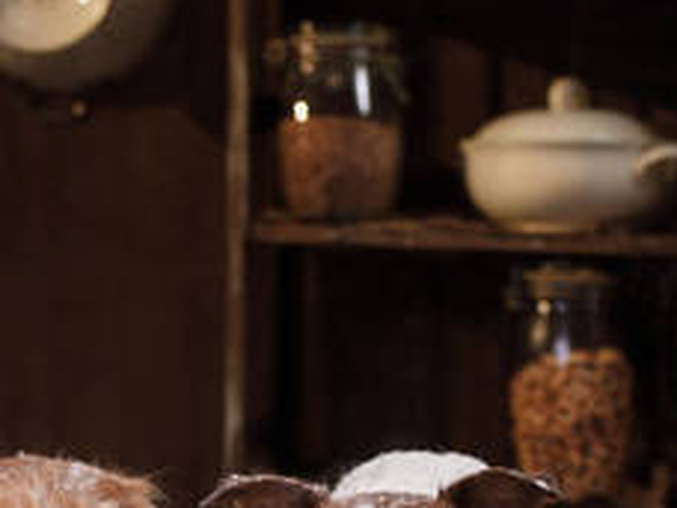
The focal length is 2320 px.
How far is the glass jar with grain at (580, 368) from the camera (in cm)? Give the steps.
Edge pixels: (573, 265), (573, 503)
Physical size ≈ 35.5 cm
Size in the image = 503 − 265 = 238 px
Distance from the camera = focal length × physical size / size in the image = 2320 × 35.5 / 238 = 346.1 cm
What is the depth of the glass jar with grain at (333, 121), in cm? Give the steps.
Edge pixels: (348, 24), (338, 222)
Physical size ≈ 29.5 cm
Size in the image = √((348 − 338)² + (222 − 24)²) = 198 px
Distance from the camera = focal length × physical size / size in the image = 2320 × 29.5 / 198 = 345.7 cm
